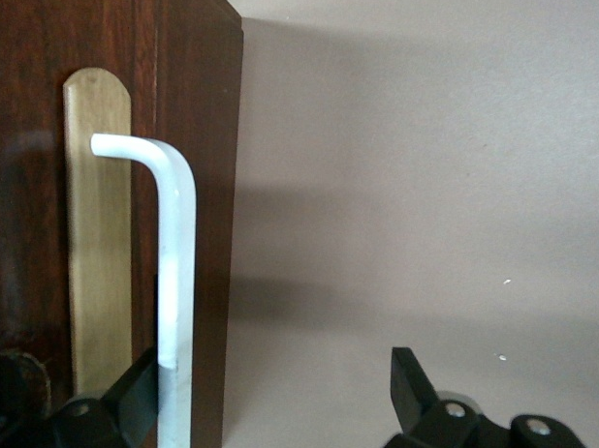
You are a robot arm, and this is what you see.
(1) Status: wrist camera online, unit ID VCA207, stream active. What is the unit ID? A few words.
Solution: VCA207
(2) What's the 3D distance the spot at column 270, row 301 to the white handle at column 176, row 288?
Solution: roughly 16.9 cm
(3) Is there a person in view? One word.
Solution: No
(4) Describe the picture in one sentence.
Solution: A white bent handle is mounted on a tan strip attached to dark brown wood, with black gripper fingers at the bottom and a plain pale surface on the right.
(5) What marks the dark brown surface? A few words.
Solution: Streaky wood grain
